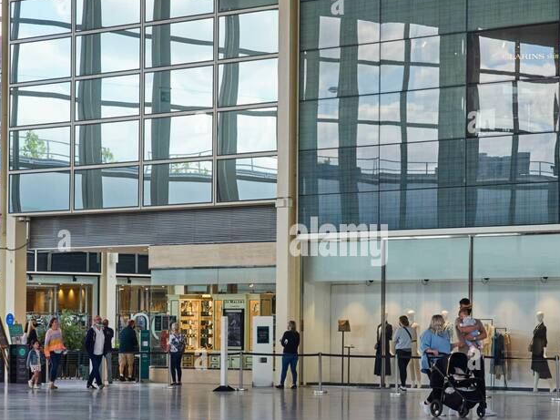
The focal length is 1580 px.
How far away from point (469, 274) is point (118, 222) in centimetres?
1210

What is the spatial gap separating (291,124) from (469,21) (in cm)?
588

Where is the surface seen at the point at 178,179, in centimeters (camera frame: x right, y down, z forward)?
(-281, -86, 4413)

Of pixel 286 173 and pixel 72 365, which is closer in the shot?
pixel 286 173

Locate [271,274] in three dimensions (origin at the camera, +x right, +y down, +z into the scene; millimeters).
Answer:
(-223, 1765, 43065)

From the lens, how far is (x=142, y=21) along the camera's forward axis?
45.2m

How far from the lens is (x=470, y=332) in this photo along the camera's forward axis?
2664cm

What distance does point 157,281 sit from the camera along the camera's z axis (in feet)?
151

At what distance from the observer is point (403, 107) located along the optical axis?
130 feet

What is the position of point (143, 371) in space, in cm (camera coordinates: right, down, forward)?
(-400, 472, 4620)

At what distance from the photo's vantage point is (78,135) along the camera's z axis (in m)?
46.7

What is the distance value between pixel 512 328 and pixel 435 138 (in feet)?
16.5

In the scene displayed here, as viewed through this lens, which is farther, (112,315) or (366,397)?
(112,315)

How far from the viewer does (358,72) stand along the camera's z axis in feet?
133

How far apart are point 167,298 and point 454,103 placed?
40.1 feet

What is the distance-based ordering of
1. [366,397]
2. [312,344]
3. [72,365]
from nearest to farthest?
[366,397] < [312,344] < [72,365]

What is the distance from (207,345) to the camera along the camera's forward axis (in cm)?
4544

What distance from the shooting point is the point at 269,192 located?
42.3m

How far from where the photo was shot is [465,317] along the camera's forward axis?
2667cm

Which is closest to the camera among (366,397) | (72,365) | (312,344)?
(366,397)

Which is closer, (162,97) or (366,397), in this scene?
(366,397)

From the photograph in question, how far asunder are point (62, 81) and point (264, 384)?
1217 cm

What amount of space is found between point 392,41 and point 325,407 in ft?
43.1
